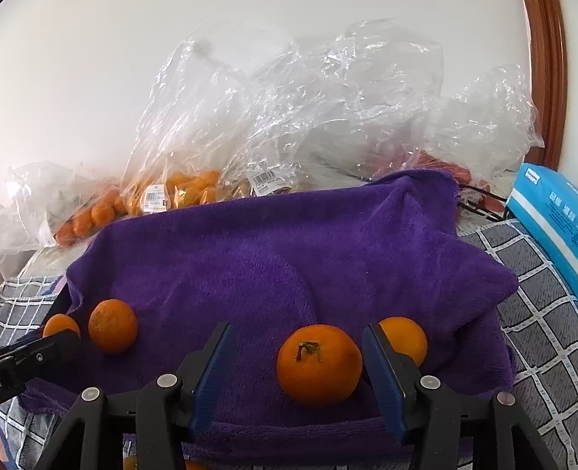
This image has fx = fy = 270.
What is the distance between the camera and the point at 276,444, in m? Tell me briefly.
Looking through the camera, the point at 276,444 is about 0.088 meters away.
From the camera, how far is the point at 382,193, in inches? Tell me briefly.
The point at 382,193 lies at roughly 9.5 inches from the camera.
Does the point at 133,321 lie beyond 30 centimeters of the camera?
no
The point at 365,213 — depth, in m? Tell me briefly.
The depth of the point at 365,213 is 0.243 meters.
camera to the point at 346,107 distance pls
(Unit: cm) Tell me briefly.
The distance between the lens and the point at 346,107 is 23.8 centimeters.
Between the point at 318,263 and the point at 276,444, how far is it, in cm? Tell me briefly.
distance from the point at 276,444 to the point at 318,263 is roughly 14.4 centimeters
